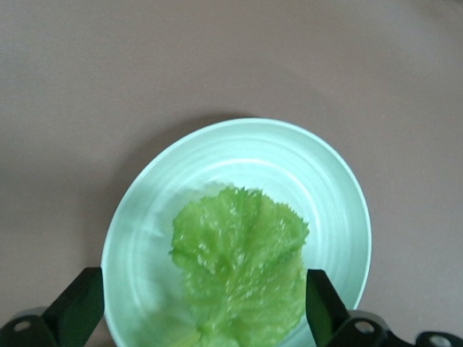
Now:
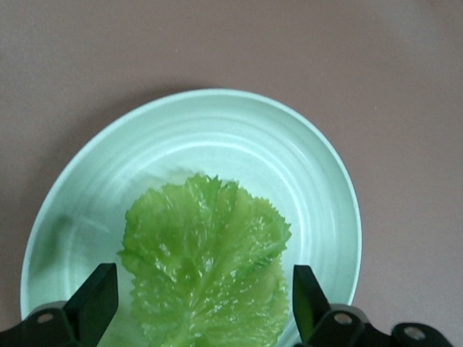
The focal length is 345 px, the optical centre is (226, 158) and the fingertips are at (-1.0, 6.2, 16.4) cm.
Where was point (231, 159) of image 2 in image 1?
[256, 171]
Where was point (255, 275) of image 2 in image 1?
[279, 266]
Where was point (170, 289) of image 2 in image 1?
[210, 280]
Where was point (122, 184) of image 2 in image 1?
[169, 197]
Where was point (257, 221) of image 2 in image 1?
[279, 223]
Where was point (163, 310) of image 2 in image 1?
[206, 296]
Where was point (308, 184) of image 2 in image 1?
[322, 188]
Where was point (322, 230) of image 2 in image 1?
[336, 227]
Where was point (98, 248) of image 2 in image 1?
[154, 248]
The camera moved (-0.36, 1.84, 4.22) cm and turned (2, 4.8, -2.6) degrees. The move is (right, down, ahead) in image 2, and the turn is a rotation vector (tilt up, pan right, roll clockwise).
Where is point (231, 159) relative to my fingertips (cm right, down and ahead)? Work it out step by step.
Match in image 1: (256, 171)
Lens distortion: small
With the camera's turn undone = (256, 171) rotated by (-2, -4.8, 2.6) degrees = (226, 184)
Parallax in y = 184 - 159 = 25 px
Pixels from centre = 184 - 158 = 26 px
Depth = (focal length · move down - pixels from centre · move ahead) / parallax = (345 · 1.84 - 26 · 4.22) / 25 = (634.8 - 109.72) / 25 = 525.08 / 25 = 21.0 cm
Right of the camera = (x - centre x) · depth / focal length = (231 - 226) · 21.0 / 345 = 0.3 cm
Down from the camera = (y - centre y) · depth / focal length = (159 - 158) · 21.0 / 345 = 0.1 cm
From the fingertips = (right, down, depth) - fingertips = (0.3, 0.1, 21.0) - (-1.0, 6.2, 16.4) = (1.3, -6.1, 4.6) cm
Between the fingers? no
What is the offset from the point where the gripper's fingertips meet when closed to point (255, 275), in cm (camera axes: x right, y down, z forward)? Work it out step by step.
Match in image 1: (279, 266)
Lens distortion: small
With the camera's turn undone = (279, 266) rotated by (-2, -4.8, 2.6) degrees = (245, 280)
Parallax in x = 245 - 255 = -10 px
Pixels from centre = 245 - 226 = 19 px
Depth = (focal length · move right - pixels from centre · move ahead) / parallax = (345 · (-0.36) - 19 · 4.22) / (-10) = (-124.2 - 80.18) / (-10) = -204.38 / (-10) = 20.4 cm
Right of the camera = (x - centre x) · depth / focal length = (255 - 226) · 20.4 / 345 = 1.7 cm
Down from the camera = (y - centre y) · depth / focal length = (275 - 158) · 20.4 / 345 = 6.9 cm
From the fingertips = (right, down, depth) - fingertips = (1.7, 6.9, 20.4) - (-1.0, 6.2, 16.4) = (2.7, 0.7, 4.0) cm
Between the fingers? no
